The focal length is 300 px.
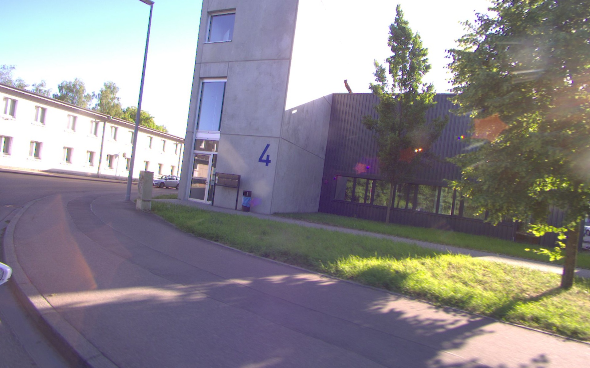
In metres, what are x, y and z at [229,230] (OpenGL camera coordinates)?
(-1.84, -1.01, -8.33)

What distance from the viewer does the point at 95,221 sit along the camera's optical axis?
816cm

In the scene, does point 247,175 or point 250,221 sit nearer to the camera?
point 250,221

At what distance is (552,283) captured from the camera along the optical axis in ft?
20.5

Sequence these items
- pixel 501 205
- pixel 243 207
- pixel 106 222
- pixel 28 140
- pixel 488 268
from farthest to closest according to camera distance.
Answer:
1. pixel 28 140
2. pixel 243 207
3. pixel 106 222
4. pixel 488 268
5. pixel 501 205

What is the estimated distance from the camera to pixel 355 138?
1955 centimetres

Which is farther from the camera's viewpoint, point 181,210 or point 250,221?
point 181,210

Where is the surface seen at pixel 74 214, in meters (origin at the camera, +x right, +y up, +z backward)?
(-6.49, -0.62, -8.88)

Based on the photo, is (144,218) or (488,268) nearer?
(488,268)

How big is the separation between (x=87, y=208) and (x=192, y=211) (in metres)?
3.39

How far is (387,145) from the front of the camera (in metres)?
14.7

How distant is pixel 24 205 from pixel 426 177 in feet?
60.8

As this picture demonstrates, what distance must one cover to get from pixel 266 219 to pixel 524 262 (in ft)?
29.1

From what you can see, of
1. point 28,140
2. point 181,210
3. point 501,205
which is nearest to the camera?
point 501,205

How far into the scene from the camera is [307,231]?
9.62m

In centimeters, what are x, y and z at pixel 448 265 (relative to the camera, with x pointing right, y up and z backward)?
(354, -164, -707)

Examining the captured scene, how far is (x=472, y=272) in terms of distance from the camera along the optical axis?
6.64m

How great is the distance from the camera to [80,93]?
61154 mm

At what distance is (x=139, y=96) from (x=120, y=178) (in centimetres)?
2541

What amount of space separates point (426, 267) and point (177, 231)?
6.18 m

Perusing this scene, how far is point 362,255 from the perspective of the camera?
22.3 feet

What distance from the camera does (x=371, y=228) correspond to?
40.3 ft

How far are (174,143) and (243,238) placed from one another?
38.8 meters
